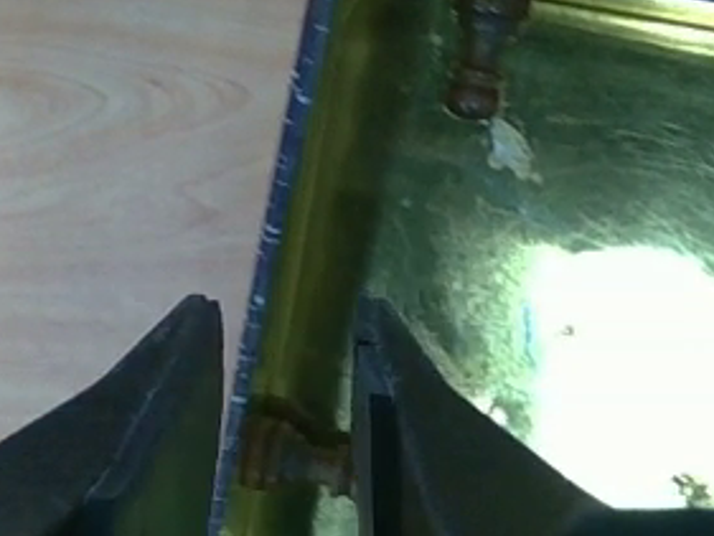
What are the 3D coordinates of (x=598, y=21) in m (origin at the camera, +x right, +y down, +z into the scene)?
(0.048, -0.049, 0.217)

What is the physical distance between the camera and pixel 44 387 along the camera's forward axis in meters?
0.249

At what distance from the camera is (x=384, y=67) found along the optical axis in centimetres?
21.8

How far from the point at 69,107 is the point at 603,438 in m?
0.135

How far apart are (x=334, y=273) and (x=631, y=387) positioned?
0.067 metres

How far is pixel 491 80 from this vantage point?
21.9cm

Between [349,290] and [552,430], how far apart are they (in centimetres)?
5.2

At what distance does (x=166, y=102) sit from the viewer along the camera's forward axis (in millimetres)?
236

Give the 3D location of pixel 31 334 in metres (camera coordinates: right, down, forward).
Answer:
(-0.074, 0.015, 0.247)

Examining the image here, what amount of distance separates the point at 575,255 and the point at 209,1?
0.095 meters

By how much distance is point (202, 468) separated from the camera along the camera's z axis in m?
0.124

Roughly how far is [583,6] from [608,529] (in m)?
0.190

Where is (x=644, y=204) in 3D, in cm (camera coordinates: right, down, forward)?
(5.9, -1.3, 22.7)

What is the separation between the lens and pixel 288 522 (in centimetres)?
23.5

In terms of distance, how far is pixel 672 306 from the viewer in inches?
9.05

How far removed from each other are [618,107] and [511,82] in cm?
2.2

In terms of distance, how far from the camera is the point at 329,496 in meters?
0.234

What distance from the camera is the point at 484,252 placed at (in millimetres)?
231
